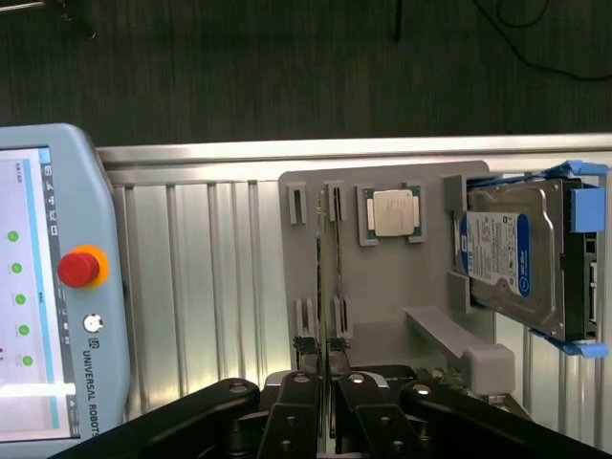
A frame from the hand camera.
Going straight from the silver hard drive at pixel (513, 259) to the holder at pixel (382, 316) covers 139 mm.
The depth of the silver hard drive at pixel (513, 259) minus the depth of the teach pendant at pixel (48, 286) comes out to -56 mm.
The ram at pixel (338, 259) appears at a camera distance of 360 mm.
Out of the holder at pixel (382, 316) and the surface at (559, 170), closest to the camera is the surface at (559, 170).
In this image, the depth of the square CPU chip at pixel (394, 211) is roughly 351 mm.
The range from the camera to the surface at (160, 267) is 370 mm.
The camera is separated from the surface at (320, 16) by 1181 mm.
